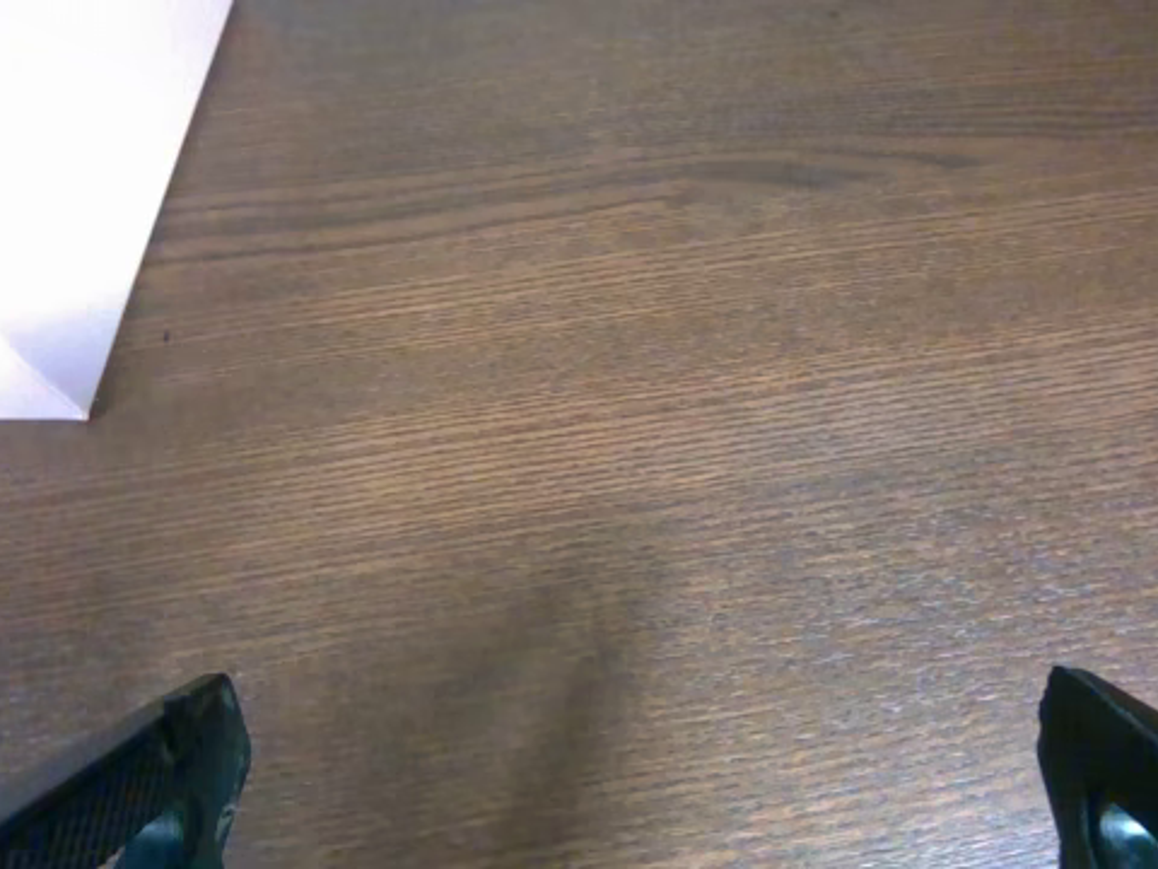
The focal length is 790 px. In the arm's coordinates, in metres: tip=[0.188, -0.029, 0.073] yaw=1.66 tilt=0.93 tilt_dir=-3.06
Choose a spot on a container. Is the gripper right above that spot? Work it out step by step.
Container: pixel (1, 196)
Spot straight below the gripper: (614, 780)
Offset right in the picture ≈ -0.147 m
Offset up in the picture ≈ 0.121 m
Picture right, in the arm's axes = (cos(yaw), sin(yaw)) = (cos(1.66), sin(1.66)) = (-0.089, 0.996)
Picture up, in the arm's axes = (-sin(yaw), cos(yaw)) = (-0.996, -0.089)
Move = offset right × picture right + offset up × picture up = -0.147 × (-0.089, 0.996) + 0.121 × (-0.996, -0.089) = (-0.107, -0.157) m
Goal = tip + move = (0.188, -0.029) + (-0.107, -0.157) = (0.081, -0.186) m
Length of the move = √((-0.107)² + (-0.157)²) = 0.190 m
Lined up (within 0.02 m)? 0.190 ≥ 0.02, so no
